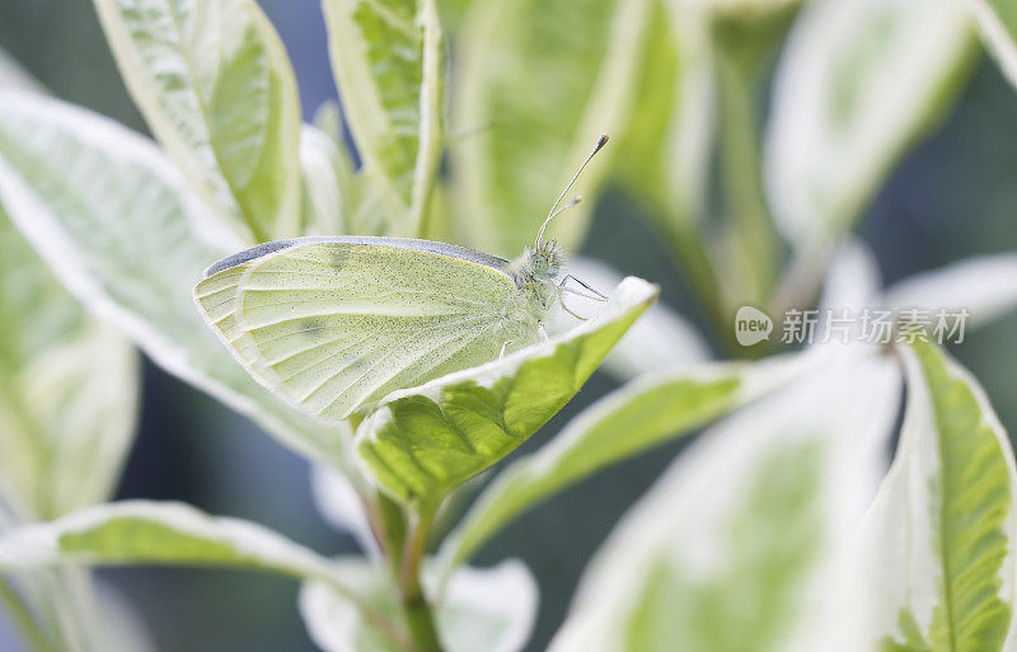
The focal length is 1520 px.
1. How far from the camera would you say the pointed leaf near 607,441 is?
(A) 5 in (B) 3 in
A
